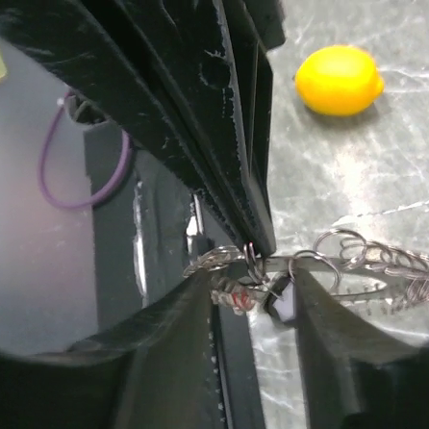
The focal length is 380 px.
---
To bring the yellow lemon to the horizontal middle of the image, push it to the left.
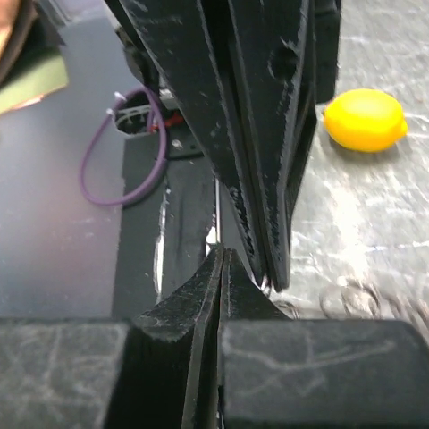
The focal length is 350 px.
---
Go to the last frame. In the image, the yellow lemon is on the right.
